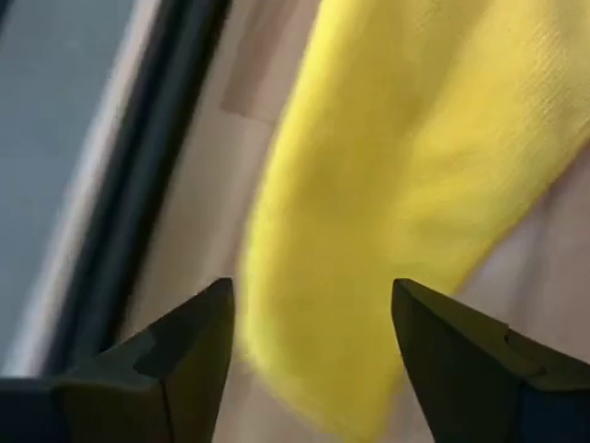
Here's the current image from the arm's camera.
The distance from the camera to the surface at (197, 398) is 7.3 cm.
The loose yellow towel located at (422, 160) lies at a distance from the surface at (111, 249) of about 11.1 cm.
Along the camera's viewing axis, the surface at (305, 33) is 15.2 cm out.
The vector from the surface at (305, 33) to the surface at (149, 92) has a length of 6.3 cm.
